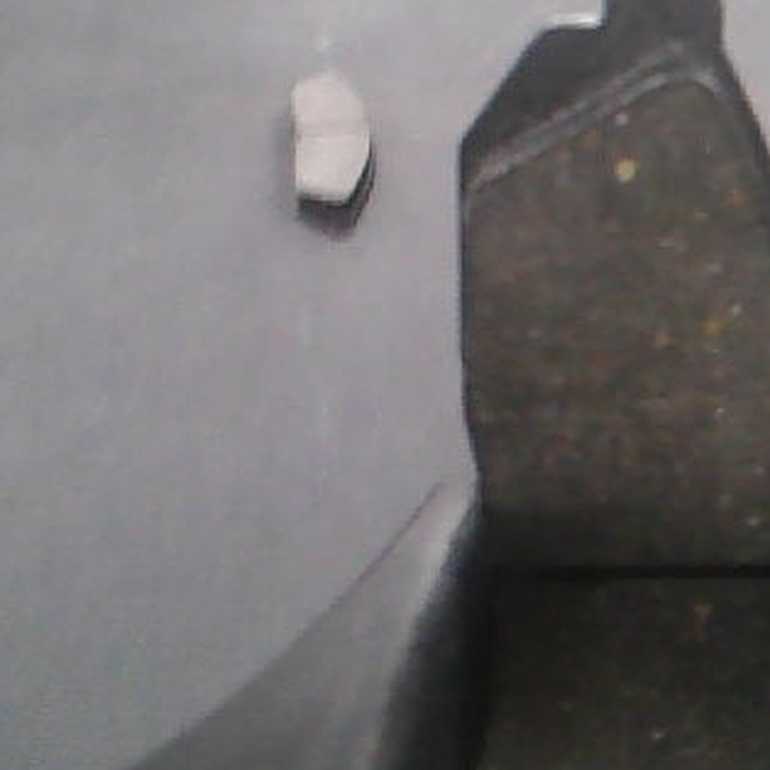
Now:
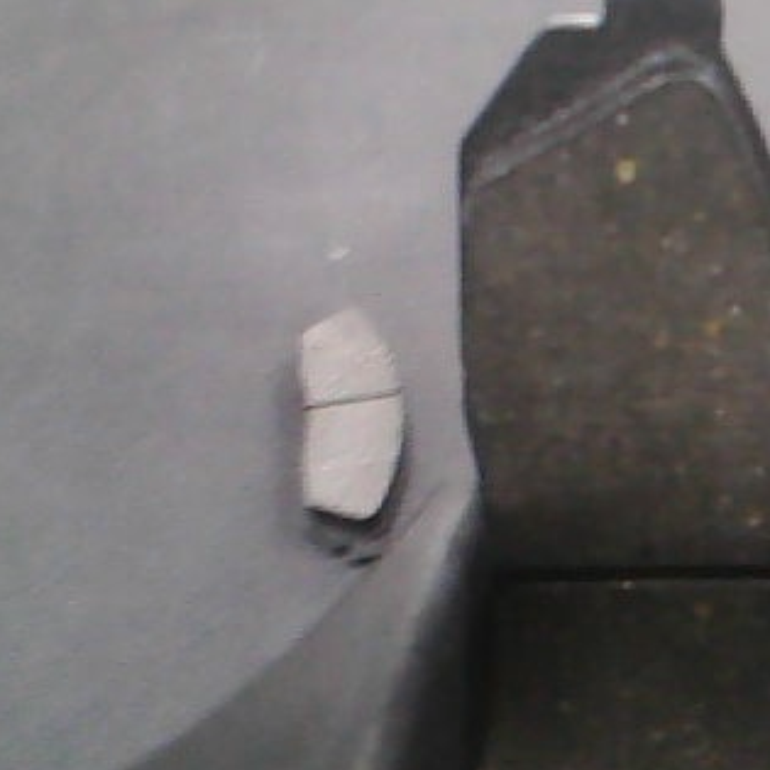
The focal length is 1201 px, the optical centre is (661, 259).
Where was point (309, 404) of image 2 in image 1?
[299, 132]
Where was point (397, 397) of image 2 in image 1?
[366, 123]
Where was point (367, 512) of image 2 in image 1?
[344, 196]
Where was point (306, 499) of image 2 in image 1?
[297, 189]
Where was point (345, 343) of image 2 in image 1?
[328, 93]
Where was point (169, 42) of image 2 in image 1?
out of view
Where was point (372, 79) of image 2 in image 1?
out of view
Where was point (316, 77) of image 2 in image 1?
out of view
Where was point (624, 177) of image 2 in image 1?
moved
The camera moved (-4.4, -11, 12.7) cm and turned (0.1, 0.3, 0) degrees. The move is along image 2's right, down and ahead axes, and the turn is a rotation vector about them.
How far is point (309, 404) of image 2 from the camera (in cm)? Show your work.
In image 1: (299, 132)
Lens distortion: small
With the camera's turn undone = (299, 132) rotated by (-0.1, -0.3, 0) degrees = (292, 134)
Parallax in y = 134 − 404 = -270 px
Pixels from centre = 134 − 259 = -125 px
Depth = (focal length × move down − pixels from centre × move ahead) / parallax = (1201 × (-11) − (-125) × 12.7) / (-270) = (-13211 − (-1587.5)) / (-270) = -11623.5 / (-270) = 43.0 cm
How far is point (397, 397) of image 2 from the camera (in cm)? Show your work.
In image 1: (366, 123)
Lens distortion: small
With the camera's turn undone = (366, 123) rotated by (-0.1, -0.3, 0) degrees = (359, 125)
Parallax in y = 125 − 397 = -272 px
Pixels from centre = 125 − 259 = -134 px
Depth = (focal length × move down − pixels from centre × move ahead) / parallax = (1201 × (-11) − (-134) × 12.7) / (-272) = (-13211 − (-1701.8)) / (-272) = -11509.2 / (-272) = 42.3 cm
